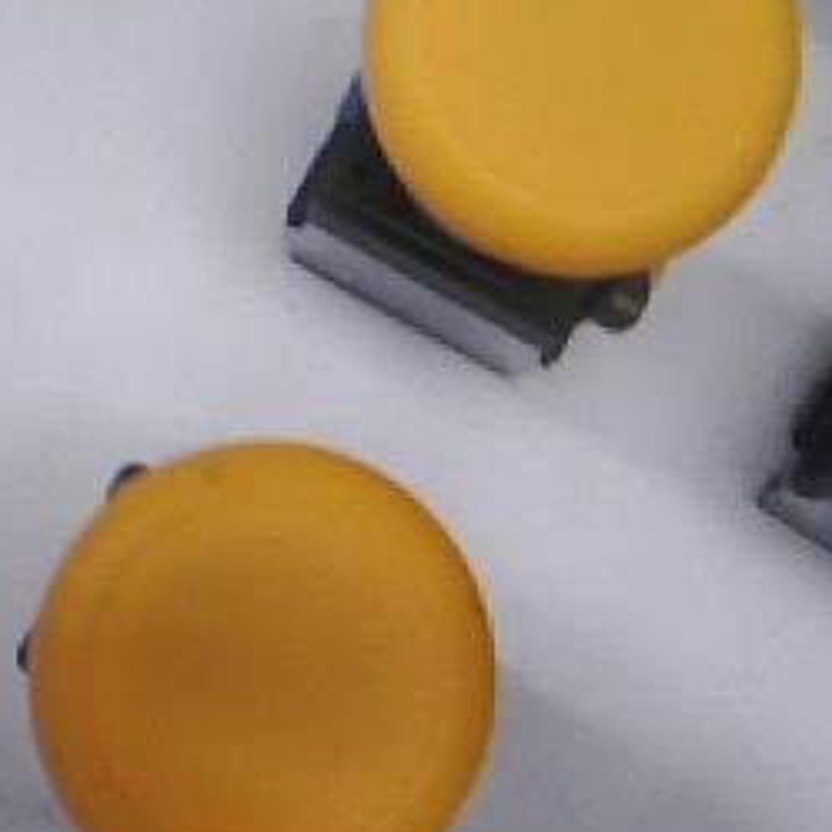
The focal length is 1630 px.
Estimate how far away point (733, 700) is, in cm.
21.2
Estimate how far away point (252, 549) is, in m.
0.13
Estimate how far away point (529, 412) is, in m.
0.21
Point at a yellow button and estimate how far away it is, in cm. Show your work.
Location: (262, 656)
Edges: (31, 681), (492, 681)
Span in the image = 492 − 31 = 461 px
Physical span ≈ 3.7 cm
Distance from the camera = focal length × physical span ÷ span in the image = 1630 × 3.7 ÷ 461 = 13.1 cm
